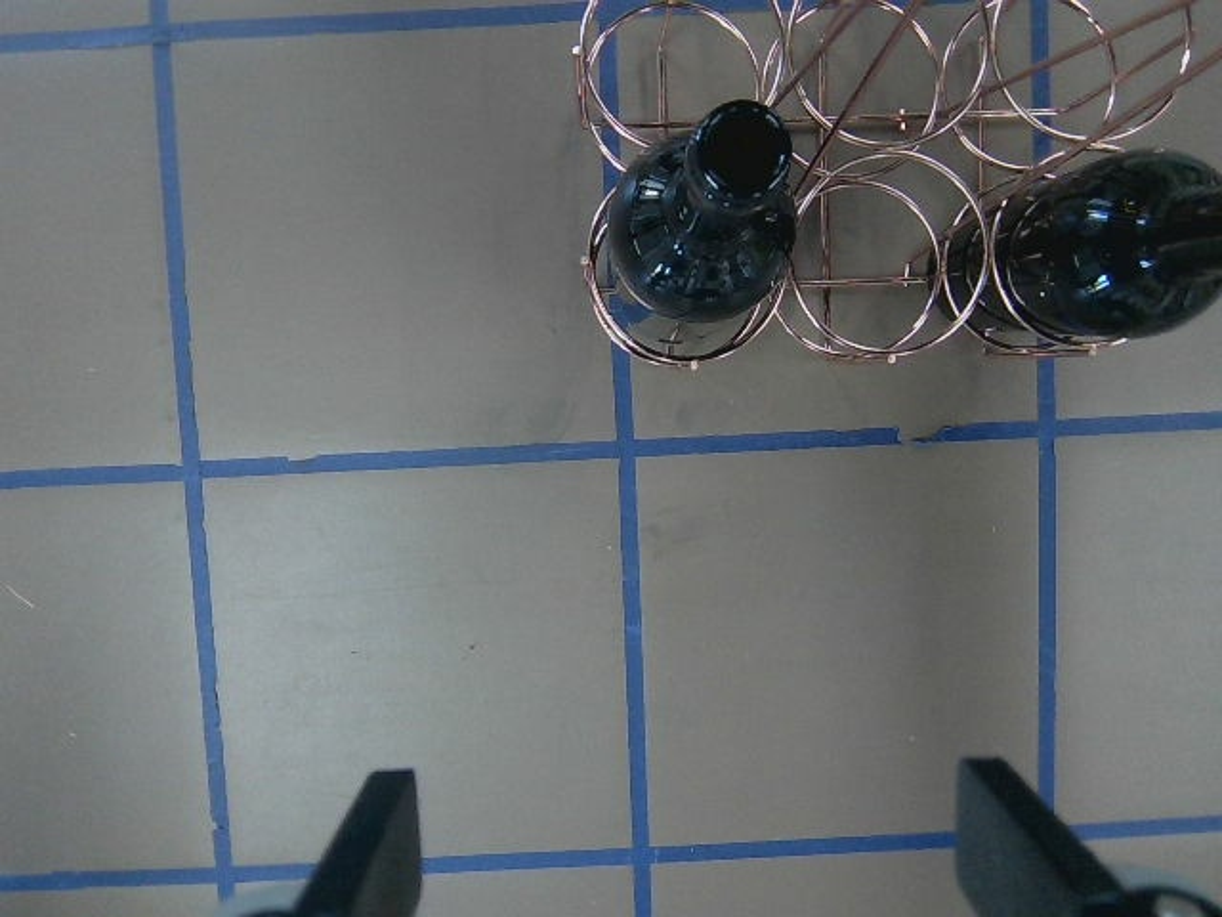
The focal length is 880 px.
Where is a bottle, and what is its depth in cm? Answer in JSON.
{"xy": [680, 230], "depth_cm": 30.3}
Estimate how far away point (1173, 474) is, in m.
0.502
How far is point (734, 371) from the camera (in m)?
0.494
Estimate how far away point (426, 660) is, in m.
0.507
